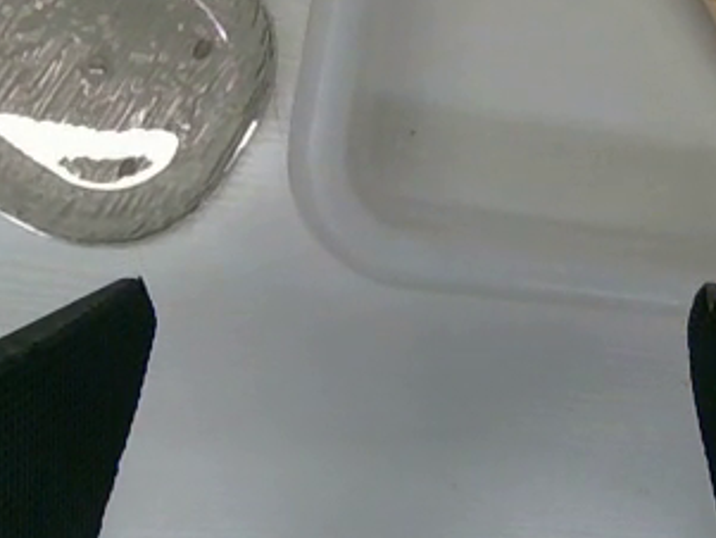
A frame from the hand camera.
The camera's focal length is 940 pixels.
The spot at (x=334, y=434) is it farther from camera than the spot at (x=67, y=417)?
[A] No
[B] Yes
[B]
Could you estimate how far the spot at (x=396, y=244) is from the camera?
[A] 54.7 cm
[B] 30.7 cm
[B]
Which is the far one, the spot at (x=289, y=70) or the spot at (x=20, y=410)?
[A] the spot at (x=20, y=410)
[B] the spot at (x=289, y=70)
[B]
